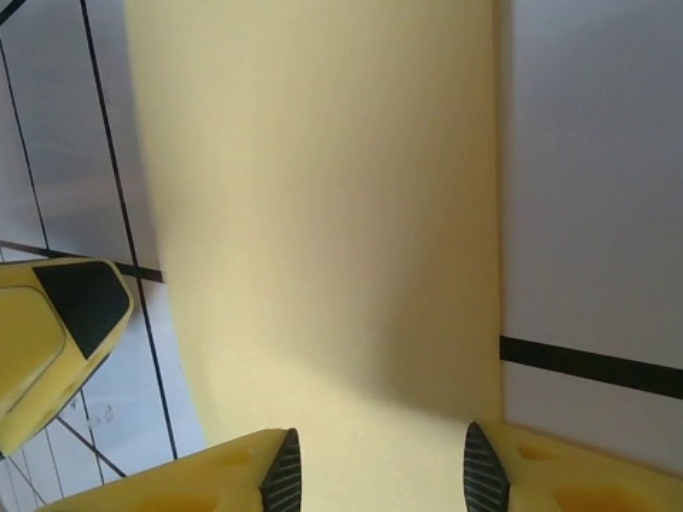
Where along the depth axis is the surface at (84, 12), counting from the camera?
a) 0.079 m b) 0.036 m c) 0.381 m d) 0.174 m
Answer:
d)
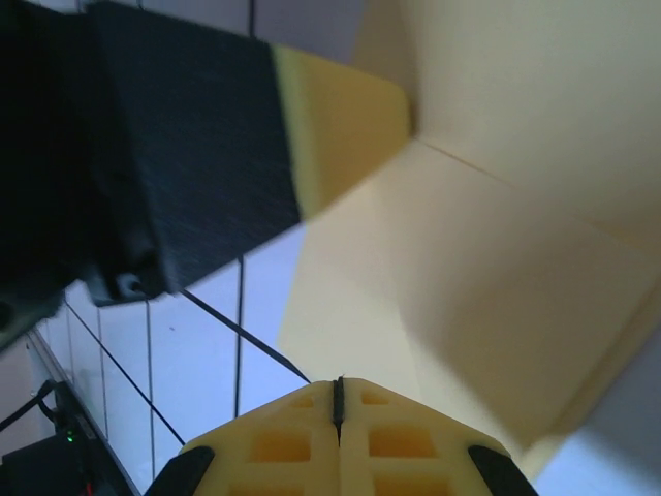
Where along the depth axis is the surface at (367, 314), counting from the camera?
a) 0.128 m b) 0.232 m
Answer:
a)
